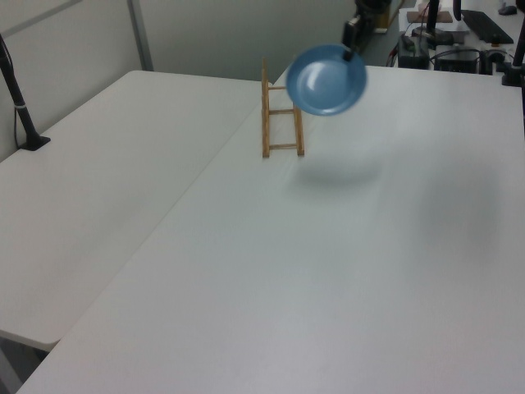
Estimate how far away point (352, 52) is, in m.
1.24
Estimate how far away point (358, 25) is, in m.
1.17
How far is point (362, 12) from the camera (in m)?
1.15
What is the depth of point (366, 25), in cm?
117.0
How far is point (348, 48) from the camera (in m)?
1.22
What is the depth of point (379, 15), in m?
1.15
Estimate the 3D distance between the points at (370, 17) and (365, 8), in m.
0.05
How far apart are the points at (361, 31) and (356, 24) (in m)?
0.02
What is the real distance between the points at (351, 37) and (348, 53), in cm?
6.2
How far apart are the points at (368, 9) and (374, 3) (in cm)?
1.7
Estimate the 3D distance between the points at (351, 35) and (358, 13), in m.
0.05
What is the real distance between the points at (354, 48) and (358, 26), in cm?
6.7
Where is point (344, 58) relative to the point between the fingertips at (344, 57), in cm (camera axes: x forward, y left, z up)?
-0.9, 0.2, -0.5
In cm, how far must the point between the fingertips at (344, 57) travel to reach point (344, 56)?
1.8
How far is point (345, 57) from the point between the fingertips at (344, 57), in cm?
1.8
